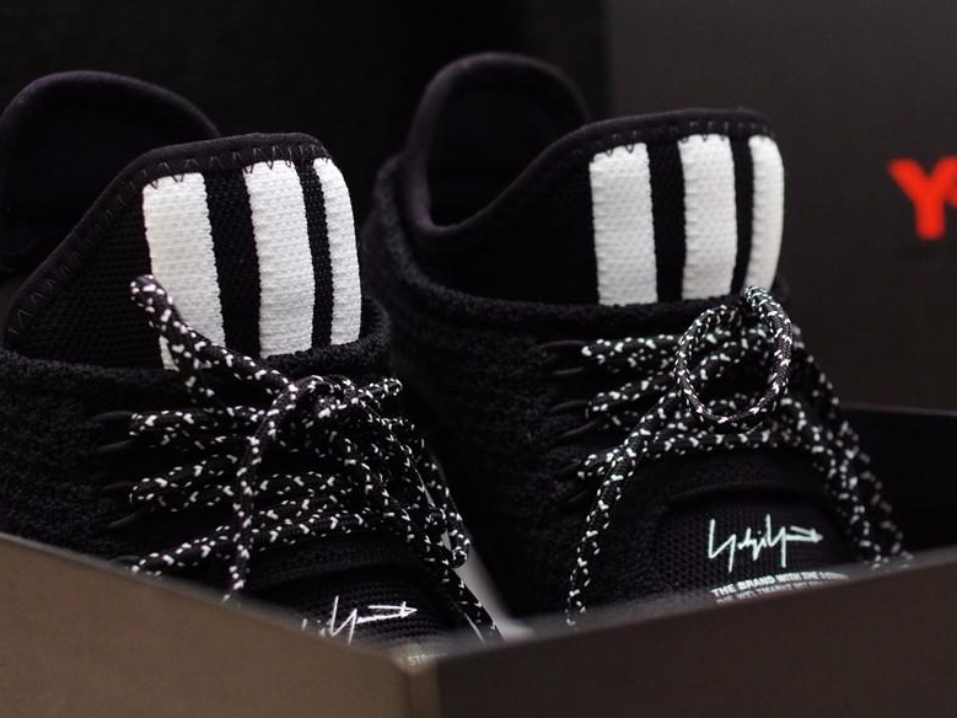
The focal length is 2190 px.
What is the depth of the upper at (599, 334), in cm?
55.5
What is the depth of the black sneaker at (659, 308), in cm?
55.5
